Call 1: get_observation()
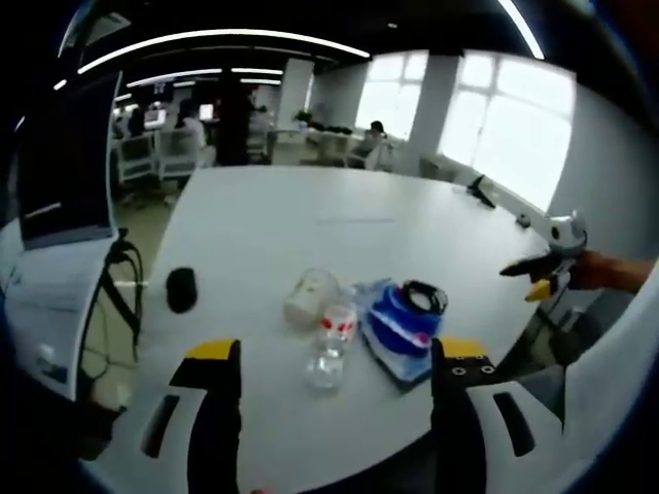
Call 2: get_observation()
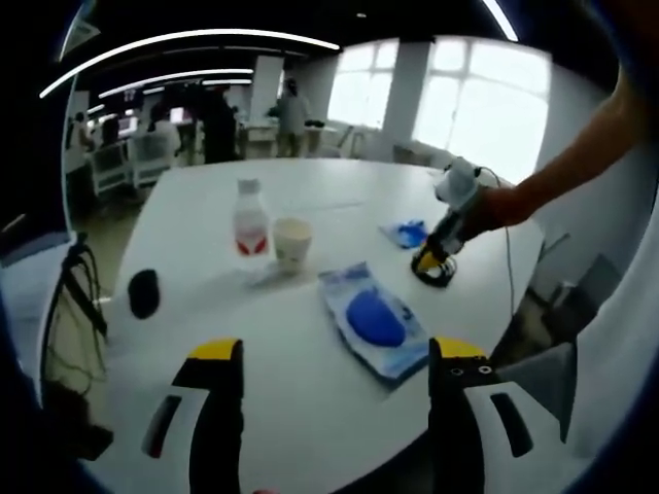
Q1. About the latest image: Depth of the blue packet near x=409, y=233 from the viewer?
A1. 22.5 inches.

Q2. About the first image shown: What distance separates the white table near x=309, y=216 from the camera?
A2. 25.6 inches.

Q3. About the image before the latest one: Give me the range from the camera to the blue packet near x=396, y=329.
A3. 13.1 inches.

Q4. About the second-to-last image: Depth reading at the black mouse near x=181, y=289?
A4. 12.0 inches.

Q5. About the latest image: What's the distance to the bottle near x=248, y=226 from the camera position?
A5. 11.4 inches.

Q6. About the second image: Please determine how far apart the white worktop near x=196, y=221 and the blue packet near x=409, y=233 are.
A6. 22.1 inches.

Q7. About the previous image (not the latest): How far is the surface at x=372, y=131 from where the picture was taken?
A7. 101.0 inches.

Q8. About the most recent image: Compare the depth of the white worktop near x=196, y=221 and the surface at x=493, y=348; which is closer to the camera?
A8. The surface at x=493, y=348.

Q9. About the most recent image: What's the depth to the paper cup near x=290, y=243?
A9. 13.5 inches.

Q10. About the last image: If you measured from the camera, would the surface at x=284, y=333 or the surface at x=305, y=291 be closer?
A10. The surface at x=284, y=333.

